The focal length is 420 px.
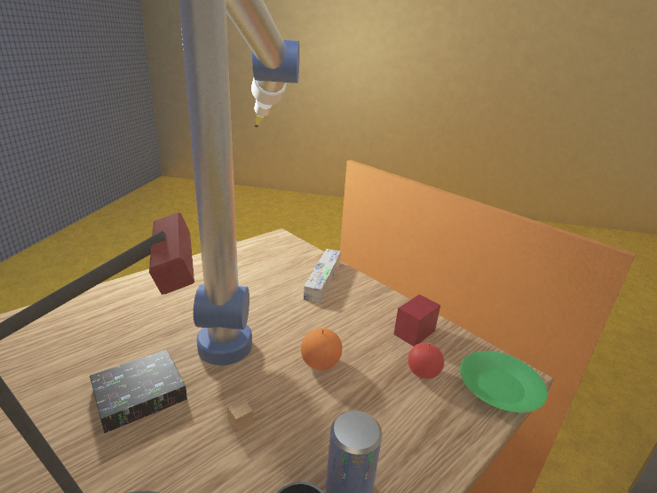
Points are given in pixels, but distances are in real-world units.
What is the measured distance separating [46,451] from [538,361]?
1.13m

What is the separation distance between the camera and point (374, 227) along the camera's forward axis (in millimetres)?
1455

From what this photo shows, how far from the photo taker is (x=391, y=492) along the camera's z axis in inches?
23.13

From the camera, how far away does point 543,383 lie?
2.513ft

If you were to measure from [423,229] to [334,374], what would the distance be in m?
0.66

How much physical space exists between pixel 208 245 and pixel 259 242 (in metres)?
0.55

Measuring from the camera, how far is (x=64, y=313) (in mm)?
903

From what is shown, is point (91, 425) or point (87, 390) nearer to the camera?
point (91, 425)

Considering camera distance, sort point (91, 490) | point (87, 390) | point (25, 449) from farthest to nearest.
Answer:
point (87, 390), point (25, 449), point (91, 490)

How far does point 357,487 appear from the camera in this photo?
1.752ft

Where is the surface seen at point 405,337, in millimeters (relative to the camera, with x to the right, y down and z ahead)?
(162, 193, 878)

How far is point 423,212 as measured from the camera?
1283 mm

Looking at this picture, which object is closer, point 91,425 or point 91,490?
point 91,490

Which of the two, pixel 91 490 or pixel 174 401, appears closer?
pixel 91 490

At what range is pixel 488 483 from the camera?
1.39 meters

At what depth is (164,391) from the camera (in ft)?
2.25

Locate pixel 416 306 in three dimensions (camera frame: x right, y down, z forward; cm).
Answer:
(18.7, 12.5, 87.9)

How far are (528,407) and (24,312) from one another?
2.417ft

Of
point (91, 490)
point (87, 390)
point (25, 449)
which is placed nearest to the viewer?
point (91, 490)

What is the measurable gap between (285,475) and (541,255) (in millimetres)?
812

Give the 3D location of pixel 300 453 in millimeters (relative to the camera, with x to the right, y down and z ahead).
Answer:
(-42, 313, 634)

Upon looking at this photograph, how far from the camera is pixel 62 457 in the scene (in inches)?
24.00

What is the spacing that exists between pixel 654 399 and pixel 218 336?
2.15 metres
